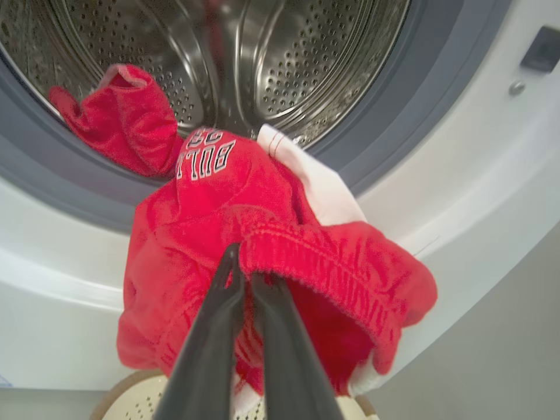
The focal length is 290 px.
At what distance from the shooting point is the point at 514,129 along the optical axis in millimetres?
183

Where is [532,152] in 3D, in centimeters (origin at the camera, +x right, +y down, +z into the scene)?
(15.5, -3.5, 19.1)

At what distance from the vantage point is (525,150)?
0.625ft

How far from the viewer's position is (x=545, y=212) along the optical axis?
206 millimetres

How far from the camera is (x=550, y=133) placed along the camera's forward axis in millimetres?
183

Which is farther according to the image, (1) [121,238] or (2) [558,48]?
(1) [121,238]

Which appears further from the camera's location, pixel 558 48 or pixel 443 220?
pixel 443 220

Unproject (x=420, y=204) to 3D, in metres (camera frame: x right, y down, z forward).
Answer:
(0.101, -0.004, 0.219)

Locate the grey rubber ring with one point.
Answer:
(49, 175)

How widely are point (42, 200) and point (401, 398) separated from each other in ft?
1.747

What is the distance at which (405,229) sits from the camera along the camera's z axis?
0.234 meters

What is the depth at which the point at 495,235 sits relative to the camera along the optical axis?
219 mm

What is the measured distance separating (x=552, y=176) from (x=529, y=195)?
0.054ft

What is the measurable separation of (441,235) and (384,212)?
0.156 ft

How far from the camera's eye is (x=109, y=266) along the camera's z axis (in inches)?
9.62

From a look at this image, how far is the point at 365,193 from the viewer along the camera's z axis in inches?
8.56
